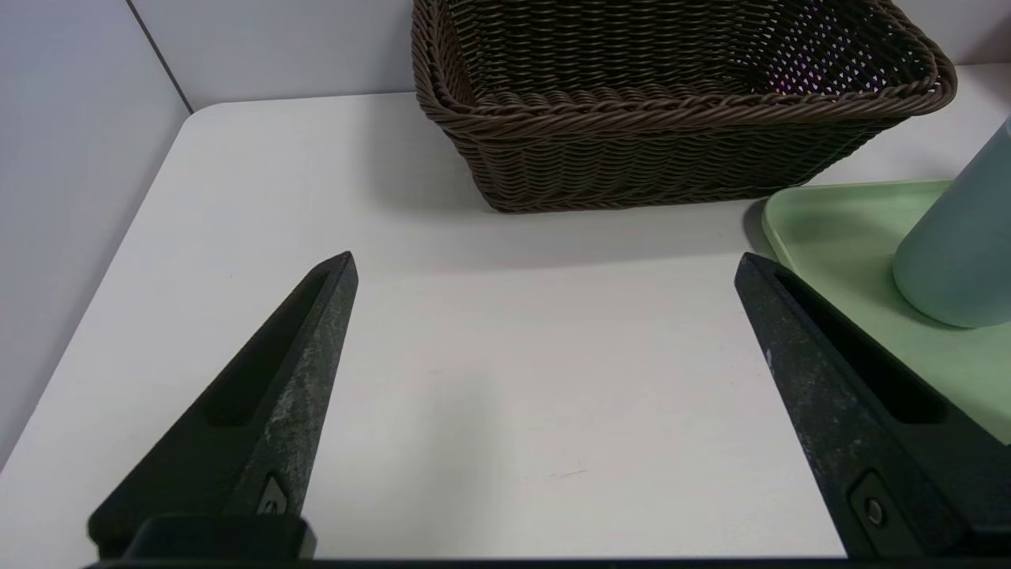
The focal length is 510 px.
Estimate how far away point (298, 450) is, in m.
0.082
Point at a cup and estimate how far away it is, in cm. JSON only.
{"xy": [960, 252], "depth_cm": 25.7}
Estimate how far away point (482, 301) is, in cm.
30.5
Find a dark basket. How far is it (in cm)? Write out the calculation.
Position in the image: (631, 157)
Edges: (419, 106), (945, 106)
Span in pixels = 945 - 419 = 526 px
True span ≈ 27.4 cm
Depth = focal length * true span / span in pixels = 510 * 27.4 / 526 = 26.6 cm
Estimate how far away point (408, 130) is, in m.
0.404
